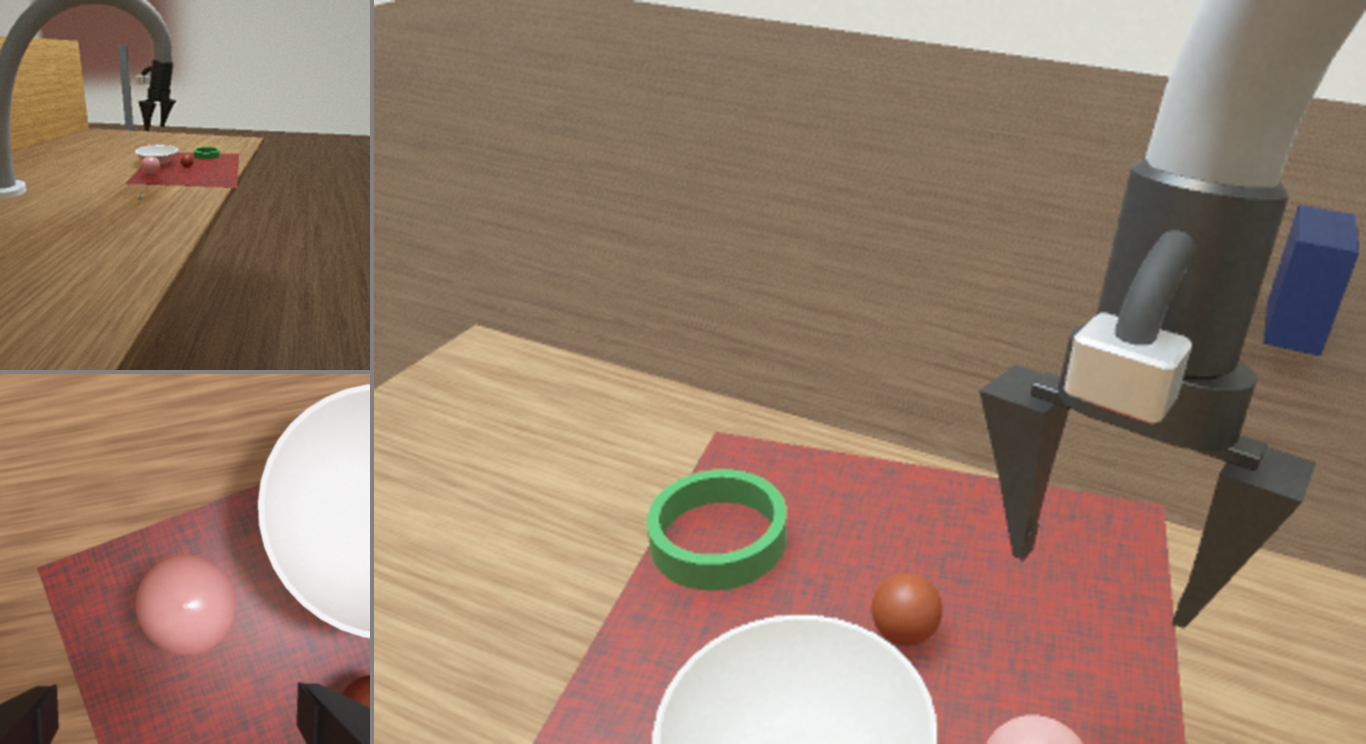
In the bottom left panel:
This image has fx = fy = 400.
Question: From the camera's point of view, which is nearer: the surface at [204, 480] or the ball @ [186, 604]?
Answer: the ball @ [186, 604]

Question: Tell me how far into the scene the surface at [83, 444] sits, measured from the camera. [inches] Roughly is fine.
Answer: approx. 11 in

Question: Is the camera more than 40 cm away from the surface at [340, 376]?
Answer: no

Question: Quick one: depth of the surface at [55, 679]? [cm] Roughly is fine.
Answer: approx. 26 cm

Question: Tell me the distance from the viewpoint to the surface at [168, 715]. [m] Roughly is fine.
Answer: approx. 0.25 m

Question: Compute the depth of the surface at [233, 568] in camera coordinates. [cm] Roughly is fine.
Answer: approx. 26 cm

